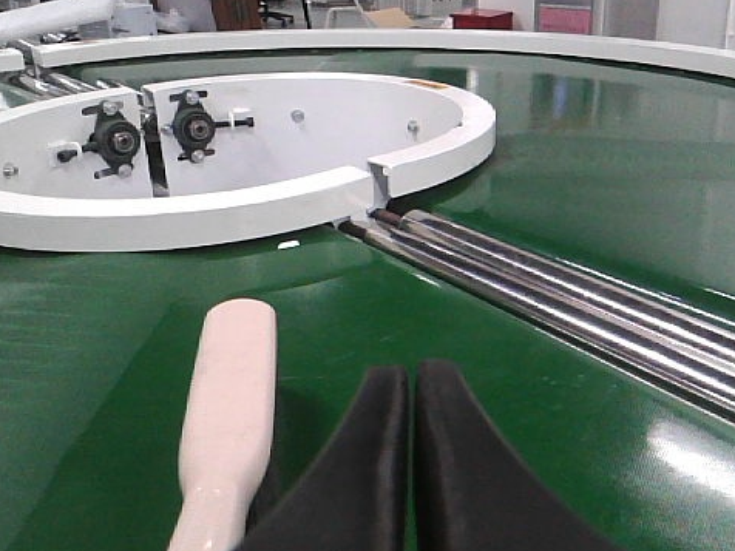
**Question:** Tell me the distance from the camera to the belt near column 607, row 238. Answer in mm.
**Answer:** 635 mm

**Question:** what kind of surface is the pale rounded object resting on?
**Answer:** smooth green conveyor belt

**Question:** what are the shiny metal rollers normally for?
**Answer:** supporting and moving the belt

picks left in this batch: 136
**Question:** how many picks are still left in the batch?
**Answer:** 136 picks

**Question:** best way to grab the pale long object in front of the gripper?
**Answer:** close across its narrow width

